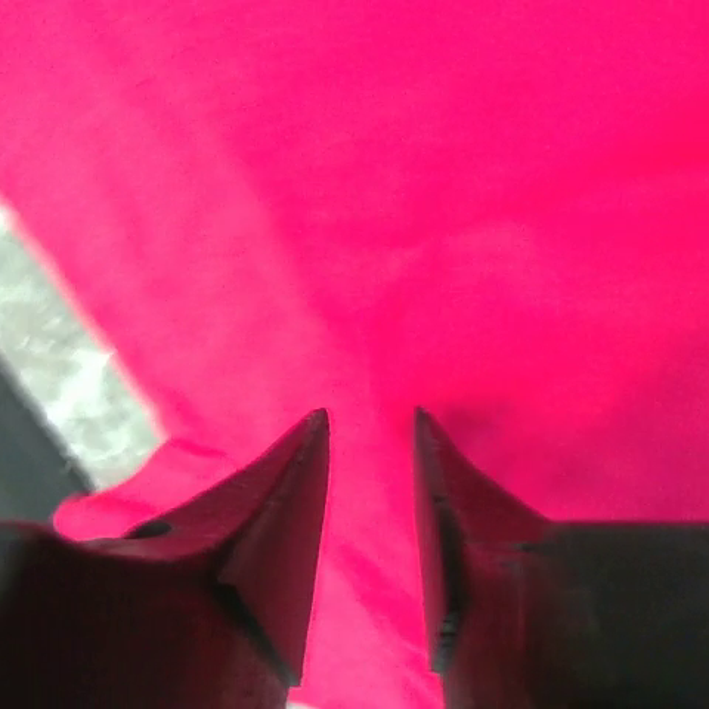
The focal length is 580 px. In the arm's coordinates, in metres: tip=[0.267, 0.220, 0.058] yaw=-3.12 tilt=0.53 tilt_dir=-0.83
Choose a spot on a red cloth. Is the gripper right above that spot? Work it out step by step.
Red cloth: at (553, 222)
Going straight down, the gripper lands at: (422, 351)
Offset right in the image ≈ 0.035 m
Offset up in the image ≈ 0.045 m
Image right, in the arm's axes = (cos(yaw), sin(yaw)) = (cos(-3.12), sin(-3.12)) = (-1.000, -0.022)
Image up, in the arm's axes = (-sin(yaw), cos(yaw)) = (0.022, -1.000)
Move = offset right × image right + offset up × image up = 0.035 × (-1.000, -0.022) + 0.045 × (0.022, -1.000) = (-0.034, -0.046) m
New position = tip + move = (0.267, 0.220) + (-0.034, -0.046) = (0.233, 0.174) m
Length of the move = √((-0.034)² + (-0.046)²) = 0.057 m
Lined up (within 0.02 m)? 0.057 ≥ 0.02, so no
